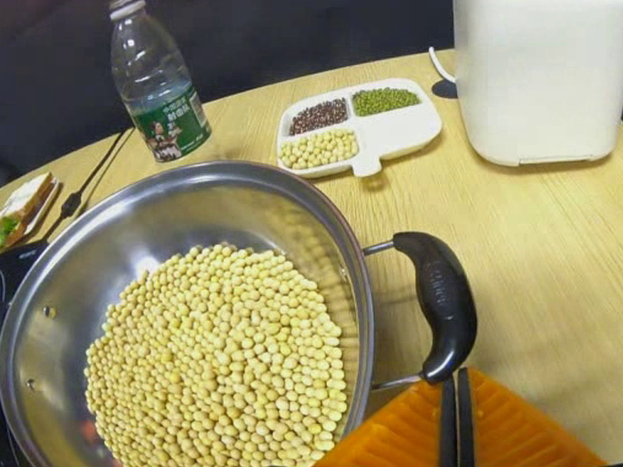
Between the spot at (295, 310) and the spot at (150, 255), the one that comes first in depth is the spot at (295, 310).
The distance from the camera to the spot at (585, 451) comes out to three inches.
The spot at (268, 433) lies at a distance from the spot at (531, 205) of about nine inches.
Of the spot at (531, 205) and the spot at (574, 22), the one with the larger depth is the spot at (531, 205).
Ranking the spot at (268, 433) and the spot at (130, 270) by depth, the farther comes out as the spot at (130, 270).
The real-world distance between the spot at (295, 310) and the spot at (585, 451) is approximately seven inches.
